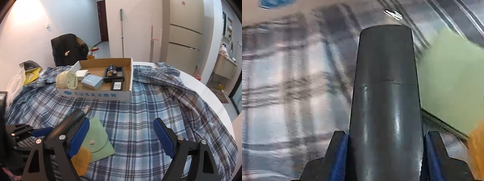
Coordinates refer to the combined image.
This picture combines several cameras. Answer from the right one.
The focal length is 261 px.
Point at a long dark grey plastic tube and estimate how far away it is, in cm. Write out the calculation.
Pixel: (386, 124)
Edges: (347, 147), (424, 147)
Size in the image = 424 - 347 = 77 px
Real size ≈ 3.4 cm
Distance = focal length * real size / size in the image = 261 * 3.4 / 77 = 11.5 cm
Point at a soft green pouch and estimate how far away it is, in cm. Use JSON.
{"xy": [471, 82], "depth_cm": 17.2}
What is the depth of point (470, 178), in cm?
8.4
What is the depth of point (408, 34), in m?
0.165
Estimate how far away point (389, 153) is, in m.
0.105
